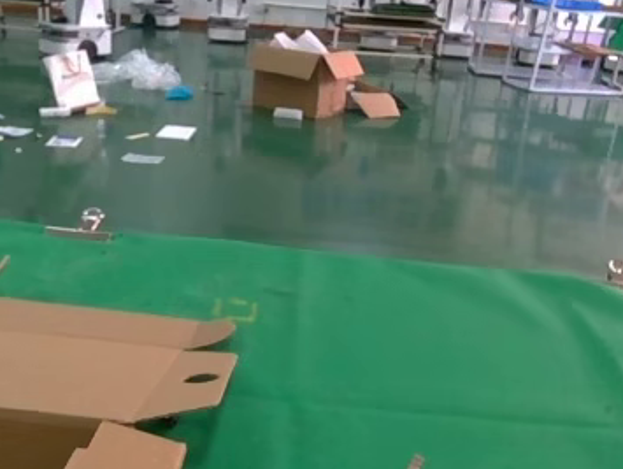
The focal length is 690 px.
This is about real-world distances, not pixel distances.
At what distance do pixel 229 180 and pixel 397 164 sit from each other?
906mm

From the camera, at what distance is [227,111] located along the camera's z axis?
418.2cm

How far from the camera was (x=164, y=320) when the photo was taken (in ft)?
1.95

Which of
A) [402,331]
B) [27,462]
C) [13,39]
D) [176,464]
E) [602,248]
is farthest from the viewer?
[13,39]

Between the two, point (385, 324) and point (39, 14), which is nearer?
point (385, 324)

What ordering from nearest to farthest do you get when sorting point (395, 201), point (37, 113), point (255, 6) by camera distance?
1. point (395, 201)
2. point (37, 113)
3. point (255, 6)

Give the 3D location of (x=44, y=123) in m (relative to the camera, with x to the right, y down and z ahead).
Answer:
(-1.440, -0.598, 3.628)

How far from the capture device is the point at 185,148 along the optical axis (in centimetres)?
351.8

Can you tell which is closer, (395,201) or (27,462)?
(27,462)

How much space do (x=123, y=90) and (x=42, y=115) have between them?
2.500 ft

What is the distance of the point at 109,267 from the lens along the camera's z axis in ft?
2.21

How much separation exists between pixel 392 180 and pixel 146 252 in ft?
8.93

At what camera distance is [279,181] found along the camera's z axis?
3.23m

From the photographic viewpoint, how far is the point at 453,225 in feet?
9.65

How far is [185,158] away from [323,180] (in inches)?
27.52

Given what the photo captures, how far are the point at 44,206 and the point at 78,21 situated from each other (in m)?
2.75

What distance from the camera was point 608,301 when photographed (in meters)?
0.69

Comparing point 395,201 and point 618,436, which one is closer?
point 618,436

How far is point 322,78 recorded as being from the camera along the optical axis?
4.05 m

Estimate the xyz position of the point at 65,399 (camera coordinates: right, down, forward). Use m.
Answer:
(-0.153, 0.102, 0.416)

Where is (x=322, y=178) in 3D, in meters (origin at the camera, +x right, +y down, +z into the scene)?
(0.045, -0.270, 3.328)

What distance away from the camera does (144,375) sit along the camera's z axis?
492 millimetres

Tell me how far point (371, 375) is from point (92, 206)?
242.7 centimetres
